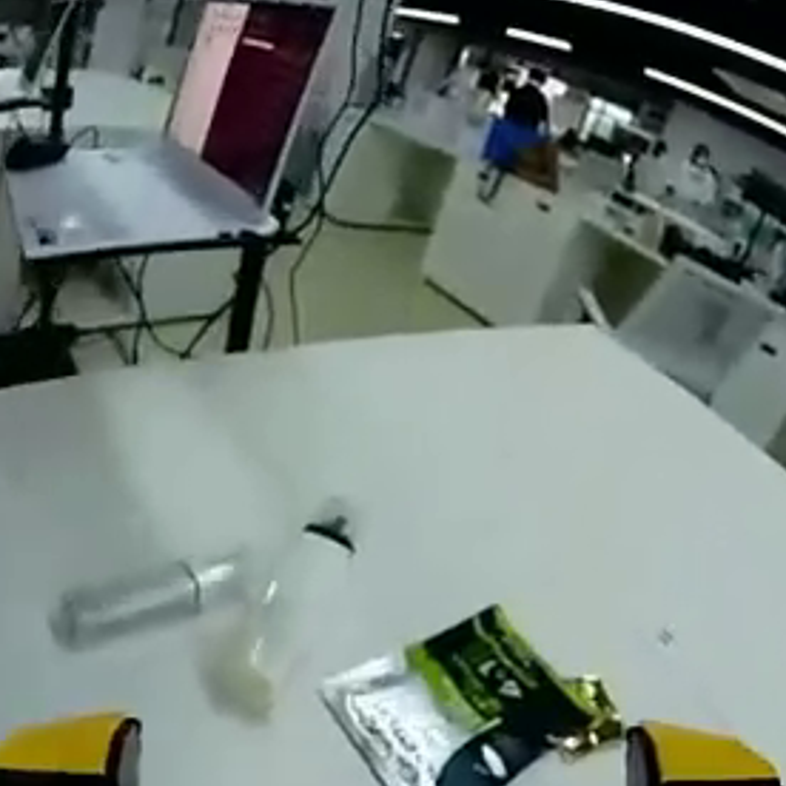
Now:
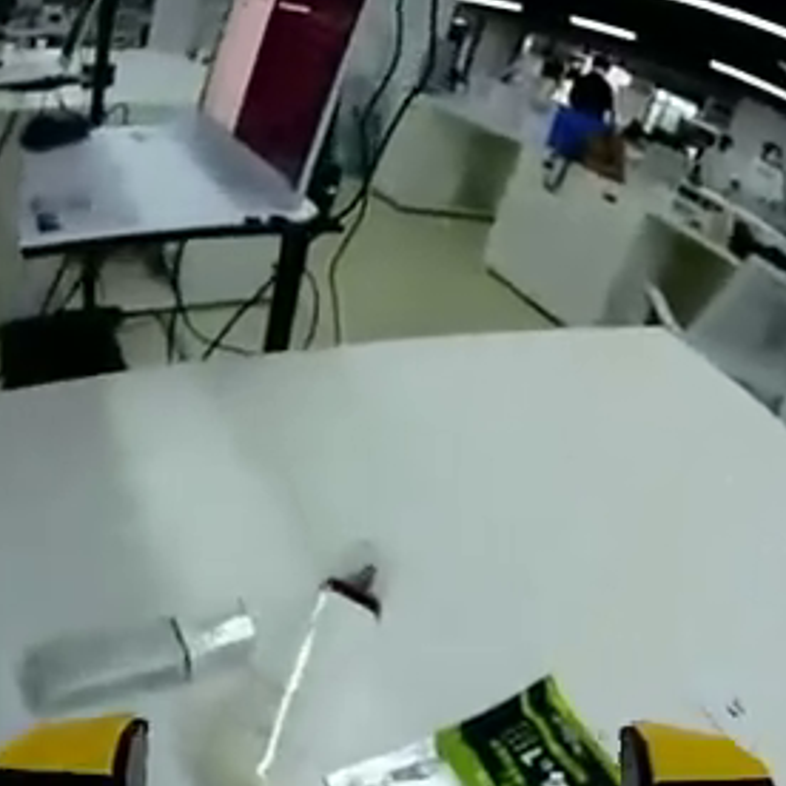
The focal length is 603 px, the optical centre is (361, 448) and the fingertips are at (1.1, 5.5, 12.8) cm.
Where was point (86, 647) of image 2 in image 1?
[108, 588]
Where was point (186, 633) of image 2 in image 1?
[196, 571]
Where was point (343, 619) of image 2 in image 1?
[322, 557]
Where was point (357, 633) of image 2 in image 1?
[335, 568]
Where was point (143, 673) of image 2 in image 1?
[160, 605]
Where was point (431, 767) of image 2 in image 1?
[404, 675]
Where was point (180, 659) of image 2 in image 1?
[191, 591]
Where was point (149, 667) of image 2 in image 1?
[165, 600]
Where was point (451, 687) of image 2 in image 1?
[416, 609]
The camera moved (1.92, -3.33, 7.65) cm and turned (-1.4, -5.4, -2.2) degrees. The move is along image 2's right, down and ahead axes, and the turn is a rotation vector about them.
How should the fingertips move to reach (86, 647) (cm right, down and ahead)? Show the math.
In image 1: (108, 588)
Lens distortion: too large to triangulate
Depth by eye ≈ 27.2 cm
Right of the camera ≈ -14.0 cm
Down from the camera ≈ 10.2 cm
Offset = (right, down, depth) - fingertips = (-14.0, 10.2, 27.2) - (1.1, 5.5, 12.8) = (-15.1, 4.7, 14.4) cm
Between the fingers? no
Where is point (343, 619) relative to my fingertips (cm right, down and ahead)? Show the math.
In image 1: (322, 557)
Lens distortion: small
Corrected for the turn = (322, 557) rotated by (1.4, 5.4, 2.2) degrees = (375, 541)
Disparity in y = 541 - 619 = -78 px
Pixels from centre = 541 - 448 = 93 px
Depth = (focal length * move down - pixels from centre * move ahead) / disparity = (603 * (-3.33) - 93 * 7.65) / (-78) = (-2007.99 - 711.45) / (-78) = -2719.44 / (-78) = 34.9 cm
Right of the camera ≈ -1.1 cm
Down from the camera ≈ 10.2 cm
Offset = (right, down, depth) - fingertips = (-1.1, 10.2, 34.9) - (1.1, 5.5, 12.8) = (-2.2, 4.7, 22.1) cm
Between the fingers? no
